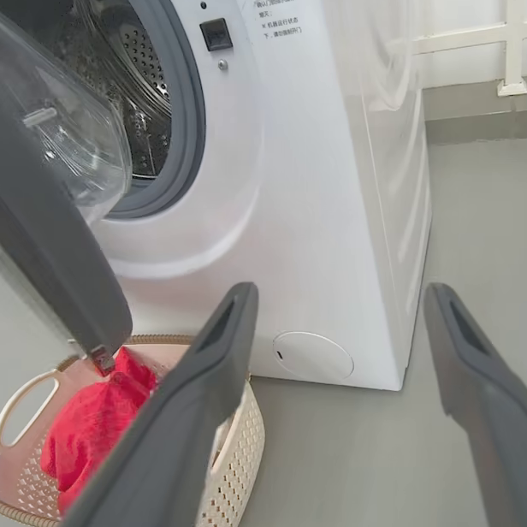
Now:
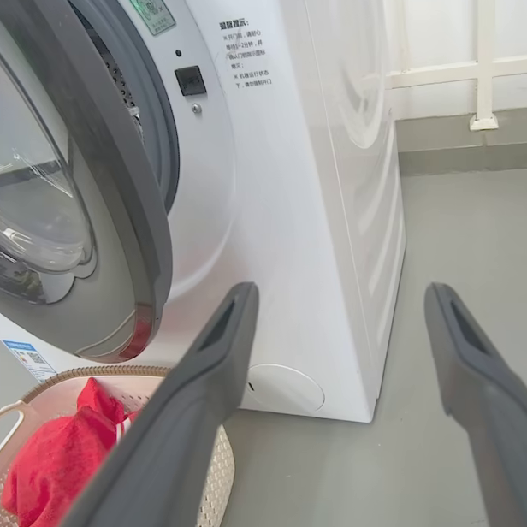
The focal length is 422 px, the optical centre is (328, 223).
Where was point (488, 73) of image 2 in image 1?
[518, 34]
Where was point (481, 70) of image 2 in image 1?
[510, 32]
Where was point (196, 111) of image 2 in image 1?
[222, 68]
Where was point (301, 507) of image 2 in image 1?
[333, 472]
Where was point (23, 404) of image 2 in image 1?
[58, 372]
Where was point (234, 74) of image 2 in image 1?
[262, 23]
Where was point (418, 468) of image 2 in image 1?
[451, 434]
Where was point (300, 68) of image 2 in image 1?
[331, 14]
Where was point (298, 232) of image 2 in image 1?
[329, 192]
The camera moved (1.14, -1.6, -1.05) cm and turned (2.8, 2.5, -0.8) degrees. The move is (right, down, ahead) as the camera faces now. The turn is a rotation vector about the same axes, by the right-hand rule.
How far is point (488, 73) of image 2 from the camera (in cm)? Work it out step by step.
Same point in image 1: (518, 34)
Lens distortion: small
With the camera's turn undone = (518, 34) rotated by (-2.8, -2.5, 0.8) degrees = (495, 64)
Disparity in y = 64 - 73 = -9 px, too small to triangulate
Depth: about 93.4 cm
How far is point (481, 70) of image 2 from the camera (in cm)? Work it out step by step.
Same point in image 1: (510, 32)
Lens distortion: small
With the camera's turn undone = (510, 32) rotated by (-2.8, -2.5, 0.8) degrees = (488, 62)
Disparity in y = 62 - 70 = -8 px, too small to triangulate
Depth: about 93.1 cm
